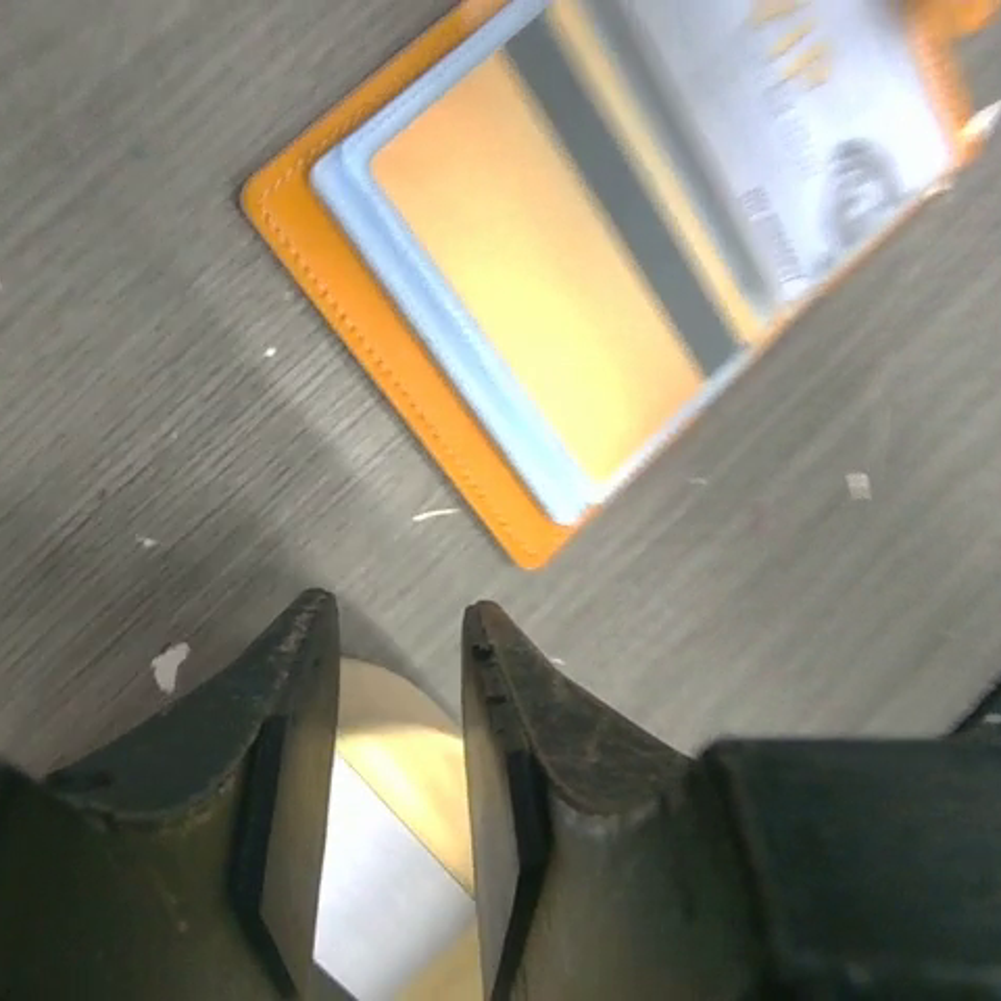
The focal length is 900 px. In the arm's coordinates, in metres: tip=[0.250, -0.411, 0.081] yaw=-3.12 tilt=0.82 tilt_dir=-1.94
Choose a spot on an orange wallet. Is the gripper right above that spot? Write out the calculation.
Orange wallet: pixel (284, 207)
Going straight down, the gripper lands at: (310, 559)
Error right in the image ≈ -0.007 m
Error up in the image ≈ 0.071 m
Image right, in the arm's axes = (cos(yaw), sin(yaw)) = (cos(-3.12), sin(-3.12)) = (-1.000, -0.022)
Image up, in the arm's axes = (-sin(yaw), cos(yaw)) = (0.022, -1.000)
Move = error right × image right + error up × image up = -0.007 × (-1.000, -0.022) + 0.071 × (0.022, -1.000) = (0.009, -0.071) m
New position = tip + move = (0.250, -0.411) + (0.009, -0.071) = (0.259, -0.482) m
Distance to move = √(0.009² + (-0.071)²) = 0.072 m
Lined up (within 0.02 m)? 0.072 ≥ 0.02, so no
